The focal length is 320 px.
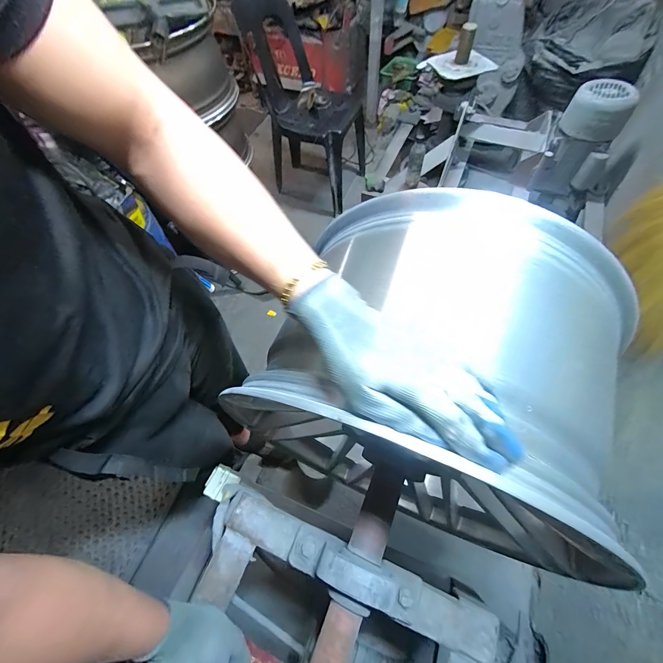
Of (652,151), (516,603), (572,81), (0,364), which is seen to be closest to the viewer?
(0,364)

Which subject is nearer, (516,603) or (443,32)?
(516,603)

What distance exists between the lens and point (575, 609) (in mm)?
672

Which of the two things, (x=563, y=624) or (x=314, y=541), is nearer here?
(x=314, y=541)

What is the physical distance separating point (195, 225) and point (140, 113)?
3.21 inches

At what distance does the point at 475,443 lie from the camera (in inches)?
8.45

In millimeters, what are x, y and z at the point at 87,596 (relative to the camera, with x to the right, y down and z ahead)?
(-214, 232, 280)

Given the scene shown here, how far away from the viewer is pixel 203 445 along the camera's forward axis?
0.605m

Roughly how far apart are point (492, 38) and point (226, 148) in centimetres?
163.3

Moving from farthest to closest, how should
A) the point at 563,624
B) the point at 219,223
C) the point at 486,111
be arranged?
1. the point at 486,111
2. the point at 563,624
3. the point at 219,223

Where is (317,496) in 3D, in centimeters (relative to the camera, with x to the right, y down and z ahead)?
(-4.3, 49.3, 95.5)

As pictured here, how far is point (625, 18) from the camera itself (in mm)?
1204

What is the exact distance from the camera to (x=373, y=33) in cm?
153.1

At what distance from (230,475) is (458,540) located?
0.792 meters

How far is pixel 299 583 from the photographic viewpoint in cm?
75.5

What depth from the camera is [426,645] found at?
2.582 ft

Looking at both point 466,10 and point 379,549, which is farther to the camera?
point 466,10

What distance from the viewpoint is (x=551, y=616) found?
2.384 ft

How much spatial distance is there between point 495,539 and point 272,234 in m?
0.552

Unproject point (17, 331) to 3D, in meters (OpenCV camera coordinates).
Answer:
(-0.192, 0.000, 0.196)

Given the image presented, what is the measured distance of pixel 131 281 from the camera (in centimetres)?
35.2

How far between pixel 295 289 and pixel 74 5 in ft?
0.722

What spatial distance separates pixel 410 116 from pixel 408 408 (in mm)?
1629
